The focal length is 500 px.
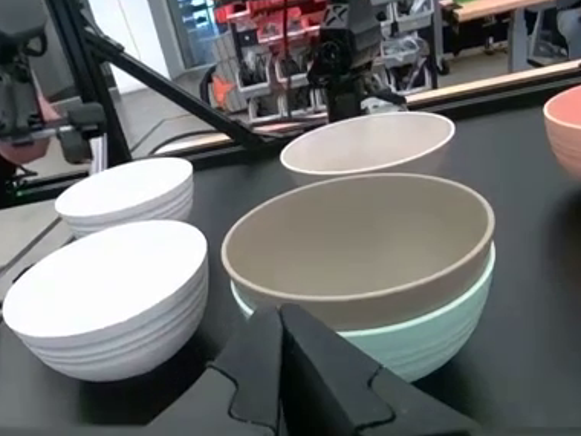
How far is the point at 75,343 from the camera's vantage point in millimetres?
291

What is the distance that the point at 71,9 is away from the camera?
66.5cm

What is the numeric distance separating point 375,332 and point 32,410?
0.797 ft

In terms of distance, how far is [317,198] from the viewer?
14.00 inches

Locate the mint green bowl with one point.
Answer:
[433, 326]

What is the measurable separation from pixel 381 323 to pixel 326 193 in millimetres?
133

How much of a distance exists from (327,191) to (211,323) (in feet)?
0.423

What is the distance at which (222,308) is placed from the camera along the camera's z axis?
38.1 centimetres

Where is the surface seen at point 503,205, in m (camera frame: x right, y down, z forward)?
(0.176, -0.009, 0.439)

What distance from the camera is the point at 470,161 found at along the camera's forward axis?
1.714 ft

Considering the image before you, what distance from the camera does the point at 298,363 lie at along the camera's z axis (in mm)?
82

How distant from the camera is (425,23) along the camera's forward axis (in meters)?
2.799

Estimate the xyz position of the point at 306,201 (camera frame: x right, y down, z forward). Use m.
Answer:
(0.010, -0.011, 0.353)

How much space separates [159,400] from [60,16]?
23.09 inches

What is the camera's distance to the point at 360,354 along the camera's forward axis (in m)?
0.081

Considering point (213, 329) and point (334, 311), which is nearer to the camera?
point (334, 311)

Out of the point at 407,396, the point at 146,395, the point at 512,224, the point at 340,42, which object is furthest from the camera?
the point at 340,42

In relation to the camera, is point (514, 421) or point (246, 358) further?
point (514, 421)
